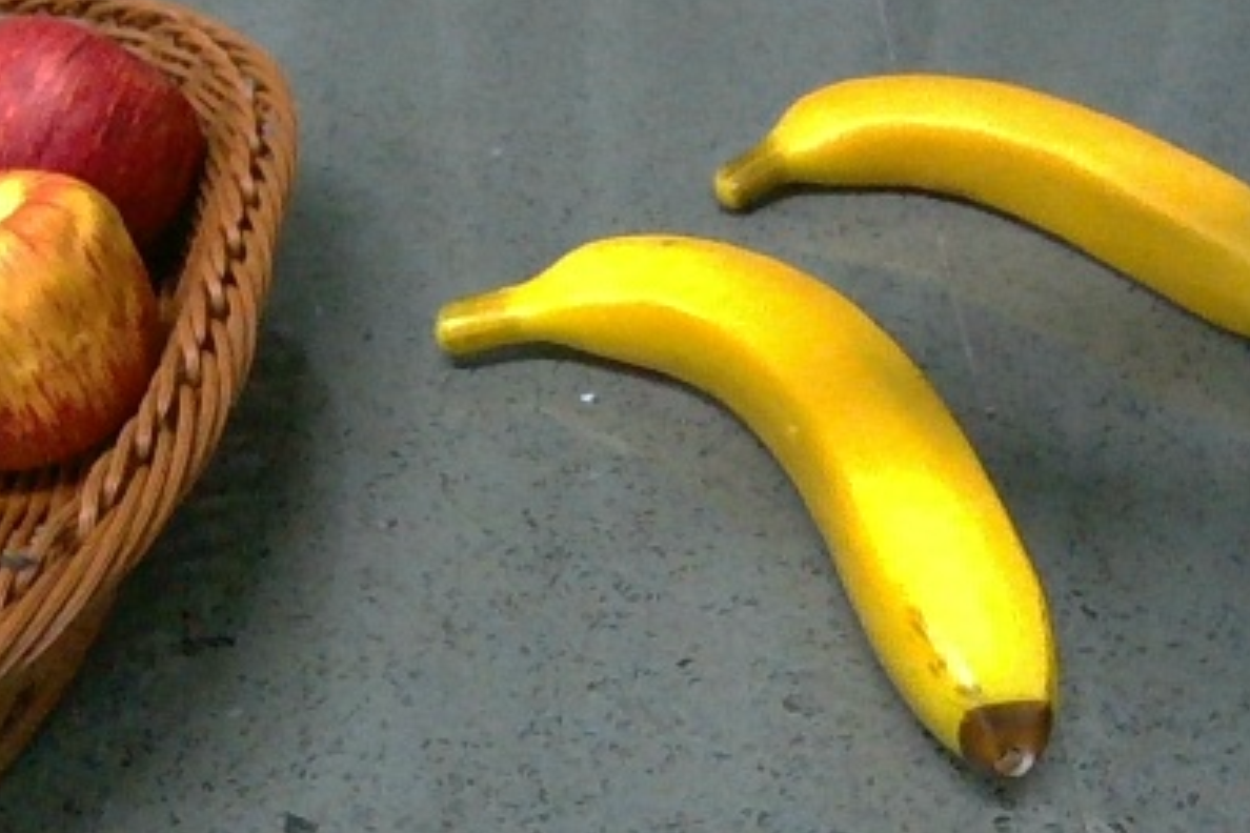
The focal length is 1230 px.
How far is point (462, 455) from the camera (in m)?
0.331
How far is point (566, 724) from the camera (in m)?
0.263
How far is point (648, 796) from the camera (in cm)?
24.8
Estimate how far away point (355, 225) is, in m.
0.429
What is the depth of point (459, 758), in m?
0.256
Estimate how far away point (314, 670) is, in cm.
27.5
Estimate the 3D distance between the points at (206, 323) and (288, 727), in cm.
8.8
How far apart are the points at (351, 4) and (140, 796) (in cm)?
41.6
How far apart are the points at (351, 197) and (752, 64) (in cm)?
19.3
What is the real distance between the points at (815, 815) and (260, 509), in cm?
15.3
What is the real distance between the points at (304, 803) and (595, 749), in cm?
6.0
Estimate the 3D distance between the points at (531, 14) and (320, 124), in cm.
13.9
